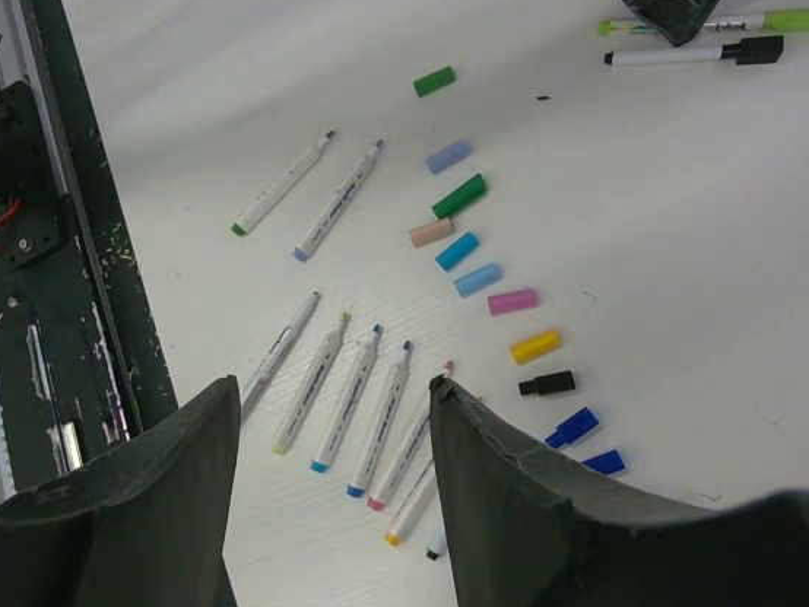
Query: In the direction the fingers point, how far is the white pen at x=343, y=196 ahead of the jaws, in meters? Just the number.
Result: 0.266
